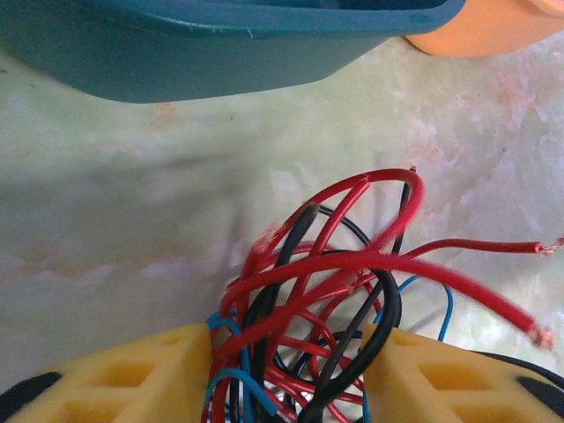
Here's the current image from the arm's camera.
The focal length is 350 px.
> Would it be wrong to say the part of the orange tub at pixel x=488, y=26 is in the right half of the picture?
no
> Suppose someone pokes the orange tub at pixel x=488, y=26 so it slides left in the picture; does it go away from the centre or toward the centre of the frame?
toward the centre
